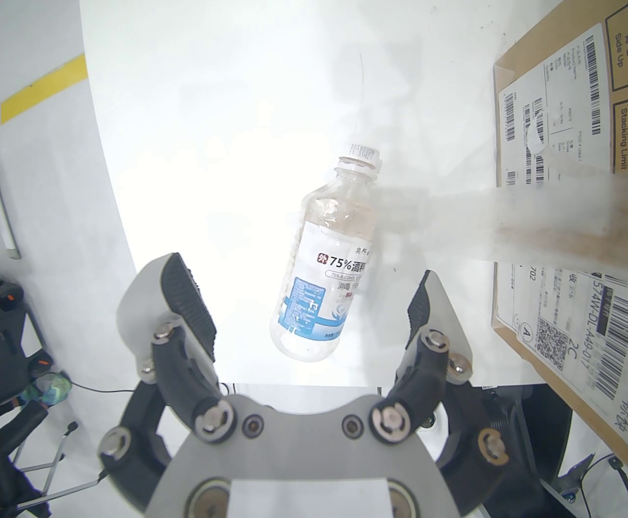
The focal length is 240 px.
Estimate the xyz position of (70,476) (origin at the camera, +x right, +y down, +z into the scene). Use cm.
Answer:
(-188.3, 172.3, 160.6)

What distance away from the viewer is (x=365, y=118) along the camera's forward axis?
0.198 m

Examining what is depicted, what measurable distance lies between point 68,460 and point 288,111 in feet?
9.097

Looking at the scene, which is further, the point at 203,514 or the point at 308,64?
the point at 308,64

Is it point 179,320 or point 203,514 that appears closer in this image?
point 203,514

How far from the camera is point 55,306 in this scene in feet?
3.877

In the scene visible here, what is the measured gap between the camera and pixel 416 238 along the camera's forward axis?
0.218 metres

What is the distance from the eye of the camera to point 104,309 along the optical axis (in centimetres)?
112.1

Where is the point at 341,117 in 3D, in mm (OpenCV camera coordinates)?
(32, -125, 201)

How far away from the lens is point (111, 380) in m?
1.243

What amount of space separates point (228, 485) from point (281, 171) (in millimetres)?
220

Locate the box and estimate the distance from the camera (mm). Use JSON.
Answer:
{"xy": [554, 146], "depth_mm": 125}

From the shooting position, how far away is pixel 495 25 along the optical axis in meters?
0.163

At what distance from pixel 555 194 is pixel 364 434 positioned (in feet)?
0.581

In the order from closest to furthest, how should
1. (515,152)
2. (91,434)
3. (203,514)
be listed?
(203,514) < (515,152) < (91,434)

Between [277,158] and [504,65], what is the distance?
192 millimetres

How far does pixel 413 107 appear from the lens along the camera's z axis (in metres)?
0.190

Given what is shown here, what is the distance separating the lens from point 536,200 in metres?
0.148

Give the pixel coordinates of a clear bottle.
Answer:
(326, 256)
